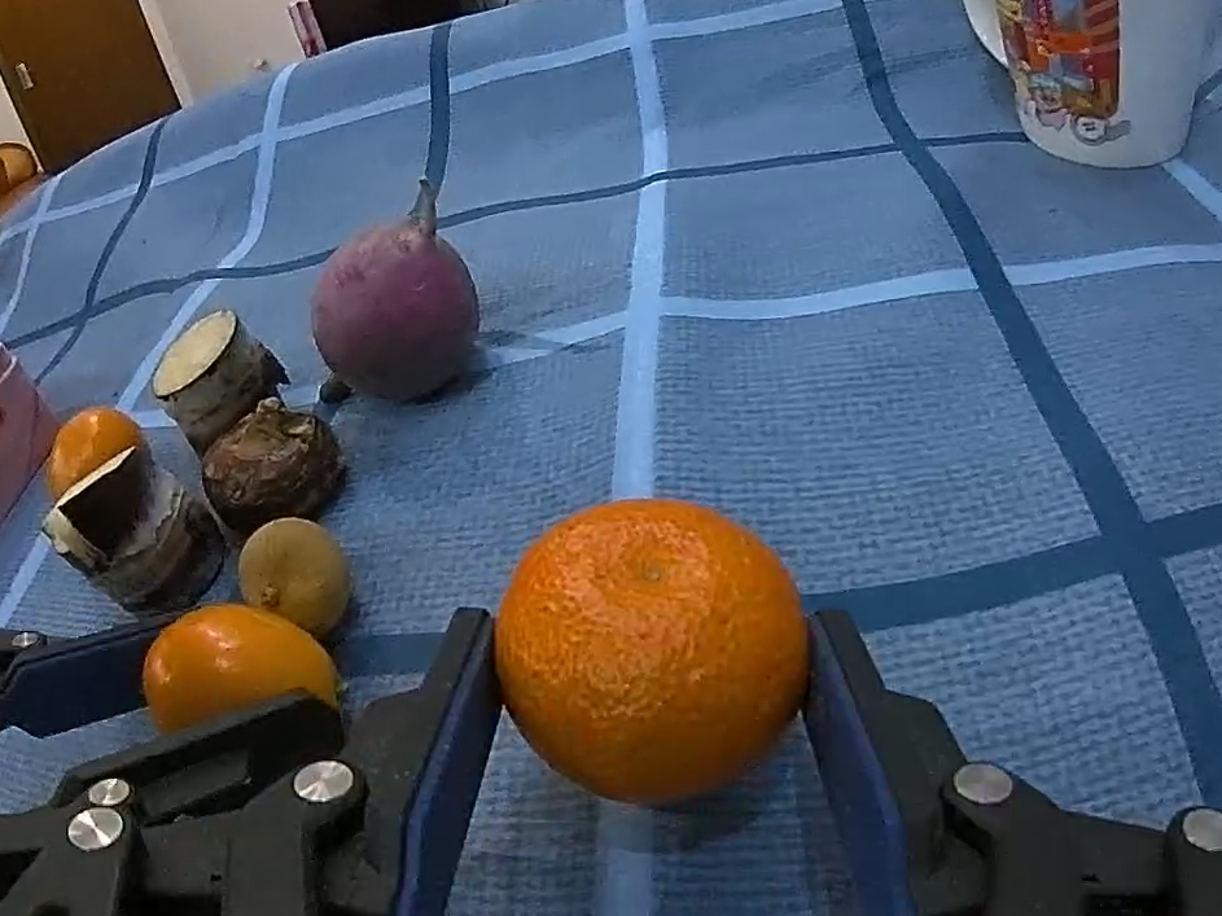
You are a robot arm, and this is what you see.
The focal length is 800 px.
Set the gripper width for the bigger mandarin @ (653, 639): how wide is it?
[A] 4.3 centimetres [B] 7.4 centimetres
[A] 4.3 centimetres
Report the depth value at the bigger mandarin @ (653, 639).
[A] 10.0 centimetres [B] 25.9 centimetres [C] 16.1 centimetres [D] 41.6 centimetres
[A] 10.0 centimetres
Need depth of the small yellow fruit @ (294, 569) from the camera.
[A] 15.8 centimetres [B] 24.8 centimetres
[A] 15.8 centimetres
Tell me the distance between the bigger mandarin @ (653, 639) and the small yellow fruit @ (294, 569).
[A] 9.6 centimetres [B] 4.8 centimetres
[A] 9.6 centimetres
